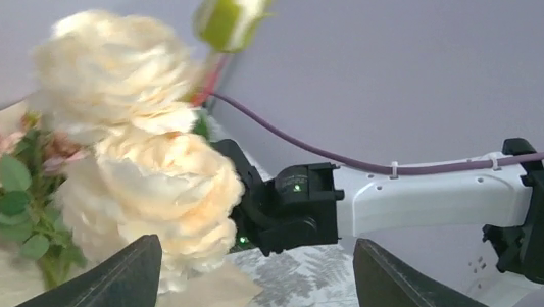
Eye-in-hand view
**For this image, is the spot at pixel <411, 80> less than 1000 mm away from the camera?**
yes

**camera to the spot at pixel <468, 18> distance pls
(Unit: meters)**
~0.796 m

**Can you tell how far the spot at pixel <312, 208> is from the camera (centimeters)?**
~41.3 cm

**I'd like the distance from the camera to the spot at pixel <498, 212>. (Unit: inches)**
~16.5 in

